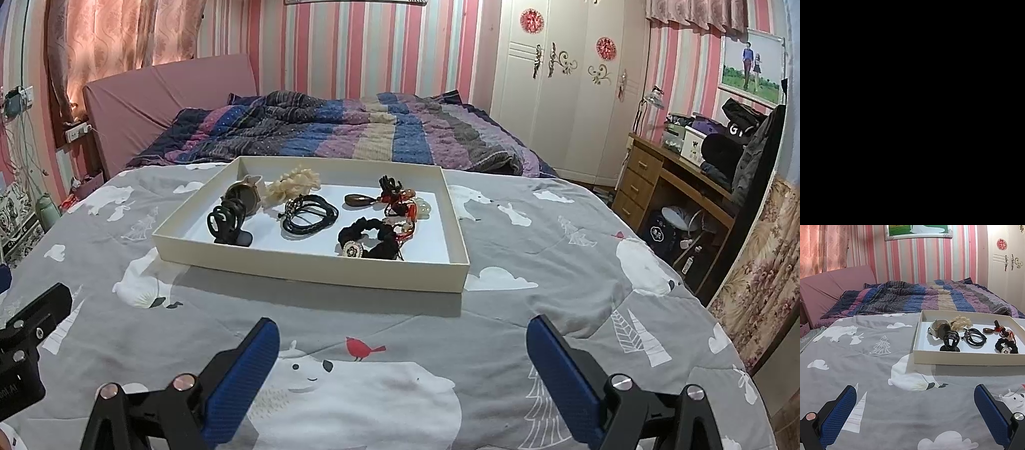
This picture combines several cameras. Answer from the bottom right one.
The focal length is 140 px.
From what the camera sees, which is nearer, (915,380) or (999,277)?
(915,380)

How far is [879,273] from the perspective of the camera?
9.441ft

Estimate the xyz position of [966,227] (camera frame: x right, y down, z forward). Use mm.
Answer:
(1069, -2269, 2137)

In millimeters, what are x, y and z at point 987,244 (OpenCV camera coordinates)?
(1267, -1636, 1860)

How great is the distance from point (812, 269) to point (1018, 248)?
318.7 cm

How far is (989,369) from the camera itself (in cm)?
26.6

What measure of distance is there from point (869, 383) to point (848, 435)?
111mm

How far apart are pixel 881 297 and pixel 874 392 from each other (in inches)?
65.12

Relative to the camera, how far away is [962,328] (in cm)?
41.0

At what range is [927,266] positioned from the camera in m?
2.705

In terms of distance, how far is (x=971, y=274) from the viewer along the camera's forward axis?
2647mm

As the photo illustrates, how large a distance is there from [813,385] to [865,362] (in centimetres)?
13.2

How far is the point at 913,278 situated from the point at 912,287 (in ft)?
3.935

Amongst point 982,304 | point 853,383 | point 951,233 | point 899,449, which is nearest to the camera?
point 899,449

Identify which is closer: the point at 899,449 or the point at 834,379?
the point at 899,449

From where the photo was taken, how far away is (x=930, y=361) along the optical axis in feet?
0.949

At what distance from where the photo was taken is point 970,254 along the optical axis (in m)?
2.429

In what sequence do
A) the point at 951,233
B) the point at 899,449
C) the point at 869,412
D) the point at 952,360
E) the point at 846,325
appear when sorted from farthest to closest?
the point at 951,233 > the point at 846,325 > the point at 952,360 > the point at 869,412 > the point at 899,449

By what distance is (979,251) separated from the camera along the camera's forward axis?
2.253m

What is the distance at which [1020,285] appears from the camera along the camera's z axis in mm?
2005

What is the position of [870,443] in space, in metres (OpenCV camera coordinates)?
(-0.058, 0.144, 0.151)

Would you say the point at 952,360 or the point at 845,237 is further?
the point at 845,237

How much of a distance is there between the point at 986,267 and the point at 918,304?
1.725 meters
